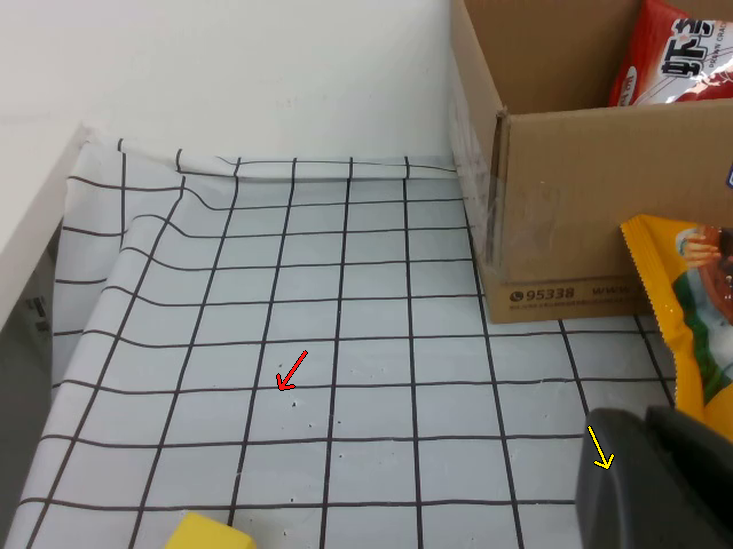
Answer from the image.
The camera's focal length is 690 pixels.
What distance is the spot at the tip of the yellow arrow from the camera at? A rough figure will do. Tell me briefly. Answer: Roughly 98 millimetres.
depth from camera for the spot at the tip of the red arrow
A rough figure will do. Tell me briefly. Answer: Roughly 427 millimetres.
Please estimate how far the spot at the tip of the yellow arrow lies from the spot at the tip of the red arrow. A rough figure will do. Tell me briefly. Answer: It's about 342 millimetres.
